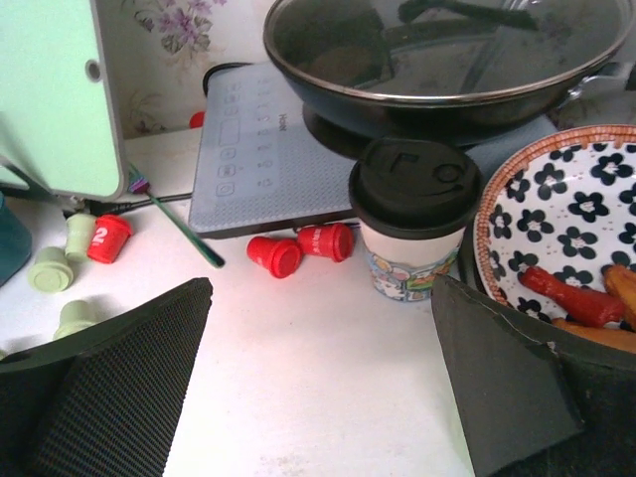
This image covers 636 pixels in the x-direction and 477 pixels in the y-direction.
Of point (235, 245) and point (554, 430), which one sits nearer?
point (554, 430)

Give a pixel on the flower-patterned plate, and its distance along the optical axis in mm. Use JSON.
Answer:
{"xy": [517, 199], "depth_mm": 305}

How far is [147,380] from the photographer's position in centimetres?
10.0

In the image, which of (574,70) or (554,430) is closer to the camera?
(554,430)

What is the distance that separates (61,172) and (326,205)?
0.271 metres

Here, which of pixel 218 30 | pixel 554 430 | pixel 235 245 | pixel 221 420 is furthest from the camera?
pixel 218 30

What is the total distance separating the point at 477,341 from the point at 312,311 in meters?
0.234

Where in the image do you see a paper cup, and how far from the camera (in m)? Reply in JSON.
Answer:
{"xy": [412, 248], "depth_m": 0.253}

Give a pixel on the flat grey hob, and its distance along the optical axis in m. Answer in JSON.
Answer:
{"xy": [268, 149], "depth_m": 0.395}

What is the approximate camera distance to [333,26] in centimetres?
39.0

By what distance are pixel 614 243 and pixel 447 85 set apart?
171 millimetres

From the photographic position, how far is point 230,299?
0.349 metres

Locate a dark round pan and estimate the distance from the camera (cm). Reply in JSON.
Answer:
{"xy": [447, 60], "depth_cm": 31.1}

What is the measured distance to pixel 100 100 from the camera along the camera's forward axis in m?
0.340

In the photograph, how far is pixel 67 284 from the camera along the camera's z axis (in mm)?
373

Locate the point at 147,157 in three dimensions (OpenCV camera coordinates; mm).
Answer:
(-220, -106, 493)

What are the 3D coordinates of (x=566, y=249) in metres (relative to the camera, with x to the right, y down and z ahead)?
(0.185, 0.007, 0.292)

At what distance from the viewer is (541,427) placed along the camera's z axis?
0.075 m

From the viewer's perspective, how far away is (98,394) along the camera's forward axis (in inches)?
3.12

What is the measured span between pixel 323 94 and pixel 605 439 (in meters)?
0.274

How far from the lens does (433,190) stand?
23.5 centimetres
